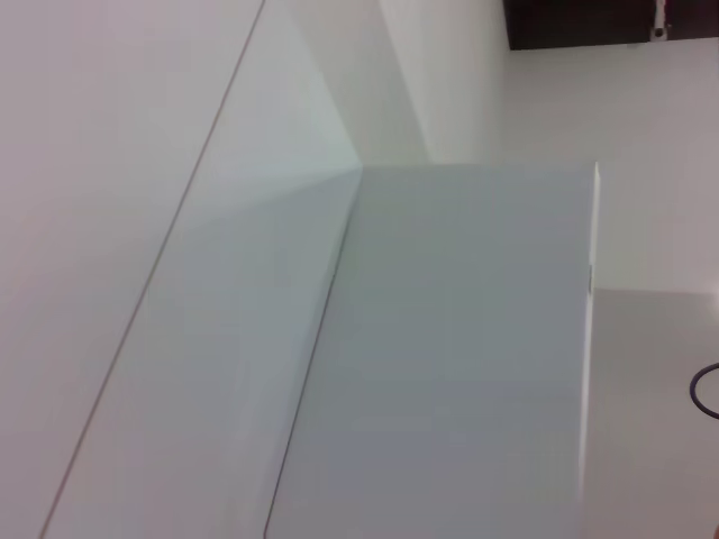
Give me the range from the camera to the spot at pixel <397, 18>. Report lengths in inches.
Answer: 51.8
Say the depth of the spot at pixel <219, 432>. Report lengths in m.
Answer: 0.767
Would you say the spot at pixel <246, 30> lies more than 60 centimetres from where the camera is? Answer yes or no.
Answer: yes
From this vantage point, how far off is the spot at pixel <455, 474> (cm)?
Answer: 82.8
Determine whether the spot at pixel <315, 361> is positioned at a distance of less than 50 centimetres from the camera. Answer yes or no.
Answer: no
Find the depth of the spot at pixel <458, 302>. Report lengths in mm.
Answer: 956
